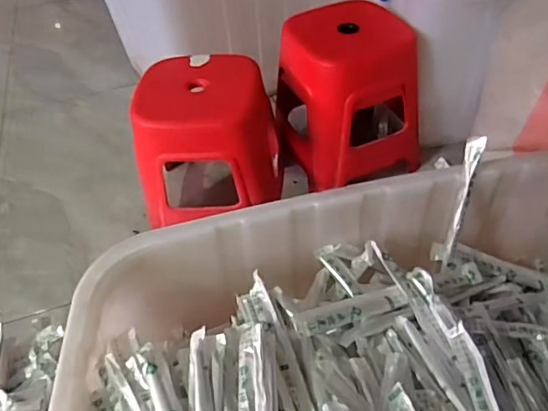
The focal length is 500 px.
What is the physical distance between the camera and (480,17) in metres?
1.027

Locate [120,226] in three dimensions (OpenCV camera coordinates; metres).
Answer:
(-0.353, 0.048, 1.164)

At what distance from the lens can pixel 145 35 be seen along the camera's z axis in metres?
1.337

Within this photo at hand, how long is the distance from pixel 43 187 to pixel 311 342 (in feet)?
3.275

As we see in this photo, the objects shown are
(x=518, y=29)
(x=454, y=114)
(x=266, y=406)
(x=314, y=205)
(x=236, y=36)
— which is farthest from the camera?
(x=236, y=36)

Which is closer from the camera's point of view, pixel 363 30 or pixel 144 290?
pixel 144 290

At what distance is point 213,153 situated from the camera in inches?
38.14

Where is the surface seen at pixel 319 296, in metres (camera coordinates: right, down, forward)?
(0.058, 0.116, 0.636)

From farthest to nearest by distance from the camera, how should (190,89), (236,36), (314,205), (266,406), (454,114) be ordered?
(236,36) > (454,114) > (190,89) > (314,205) > (266,406)

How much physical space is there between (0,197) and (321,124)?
2.750 ft

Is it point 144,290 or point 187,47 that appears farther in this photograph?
point 187,47

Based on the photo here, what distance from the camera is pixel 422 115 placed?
3.821ft

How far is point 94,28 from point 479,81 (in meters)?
1.387

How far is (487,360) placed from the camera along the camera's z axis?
0.550 meters

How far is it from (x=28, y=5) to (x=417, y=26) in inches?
62.32

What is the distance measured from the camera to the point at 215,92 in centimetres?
99.1

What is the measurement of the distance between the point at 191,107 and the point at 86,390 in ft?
1.980

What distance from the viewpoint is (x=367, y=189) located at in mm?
616

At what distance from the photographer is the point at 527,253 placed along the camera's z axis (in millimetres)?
738

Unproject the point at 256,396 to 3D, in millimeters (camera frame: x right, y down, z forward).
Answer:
(-16, 177, 468)

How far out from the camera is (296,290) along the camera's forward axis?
0.712 meters

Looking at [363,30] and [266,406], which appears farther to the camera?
[363,30]

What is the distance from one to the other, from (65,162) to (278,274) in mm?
891
